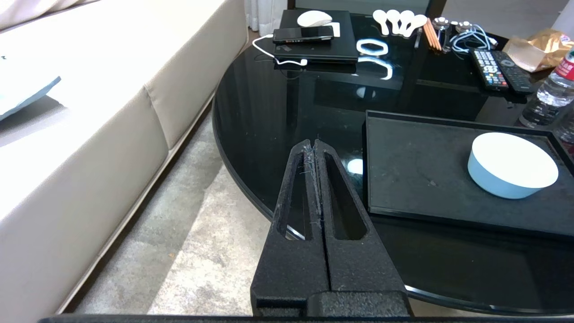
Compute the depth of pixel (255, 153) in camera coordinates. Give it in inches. It's 20.8 in away.
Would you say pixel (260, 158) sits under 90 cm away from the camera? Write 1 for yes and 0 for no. 1
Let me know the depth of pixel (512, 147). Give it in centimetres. Roughly 48.8 cm from the viewpoint.
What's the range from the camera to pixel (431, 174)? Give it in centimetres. Around 49.8 cm.
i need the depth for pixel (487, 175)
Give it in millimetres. About 449 mm from the camera.
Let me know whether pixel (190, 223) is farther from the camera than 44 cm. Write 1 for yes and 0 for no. 1
